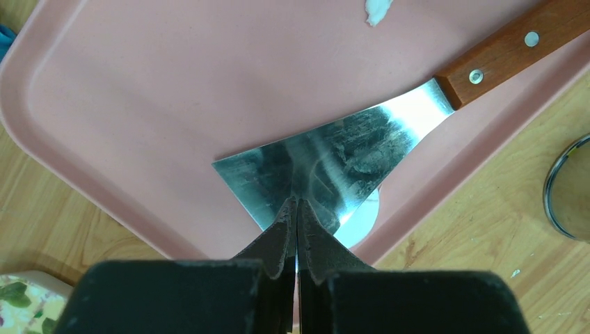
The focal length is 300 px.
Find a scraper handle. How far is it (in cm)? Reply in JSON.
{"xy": [556, 21], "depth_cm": 14.2}
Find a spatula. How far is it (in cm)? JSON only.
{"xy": [324, 166], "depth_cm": 16.9}
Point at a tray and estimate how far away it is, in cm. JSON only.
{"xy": [152, 86], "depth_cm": 16.3}
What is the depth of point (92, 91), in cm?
16.4
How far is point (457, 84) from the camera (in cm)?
14.9
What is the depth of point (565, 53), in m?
0.159
